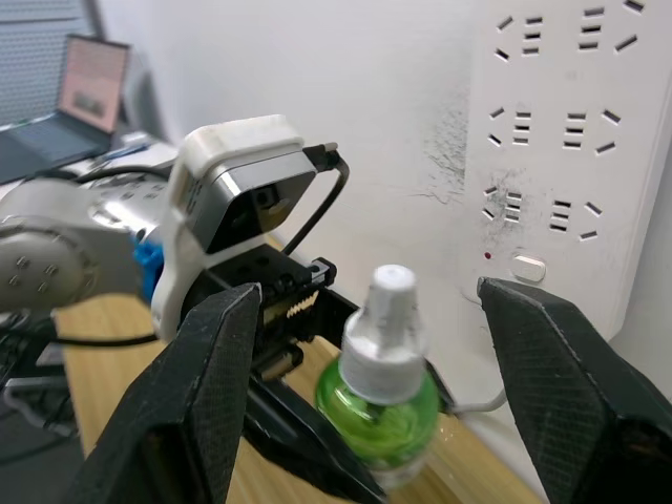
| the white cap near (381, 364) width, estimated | 1.0 inches |
